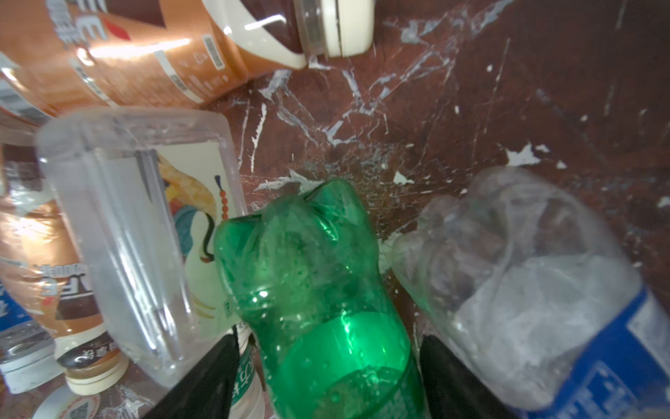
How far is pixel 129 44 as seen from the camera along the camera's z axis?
0.270ft

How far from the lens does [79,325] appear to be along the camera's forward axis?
0.134 meters

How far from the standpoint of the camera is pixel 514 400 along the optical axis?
0.066 m

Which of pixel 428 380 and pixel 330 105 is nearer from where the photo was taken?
pixel 428 380

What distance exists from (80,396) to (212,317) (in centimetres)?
16.7

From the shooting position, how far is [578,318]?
0.065 m

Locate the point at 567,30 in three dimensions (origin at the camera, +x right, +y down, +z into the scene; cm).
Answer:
(9.3, -6.5, 9.1)

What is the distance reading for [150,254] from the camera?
82 millimetres

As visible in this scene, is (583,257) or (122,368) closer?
(583,257)

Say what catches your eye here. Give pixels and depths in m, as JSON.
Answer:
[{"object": "blue label", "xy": [606, 367], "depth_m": 0.064}]

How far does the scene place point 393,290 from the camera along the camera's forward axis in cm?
12.3

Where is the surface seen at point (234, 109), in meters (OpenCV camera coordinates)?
(-0.051, -0.053, 0.132)

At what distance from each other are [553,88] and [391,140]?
6.4 cm

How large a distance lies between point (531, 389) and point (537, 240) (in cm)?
3.8

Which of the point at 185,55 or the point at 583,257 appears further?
the point at 185,55

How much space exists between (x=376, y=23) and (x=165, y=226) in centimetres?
11.9

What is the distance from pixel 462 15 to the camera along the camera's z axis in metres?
0.099

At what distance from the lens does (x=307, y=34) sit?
8.9 cm
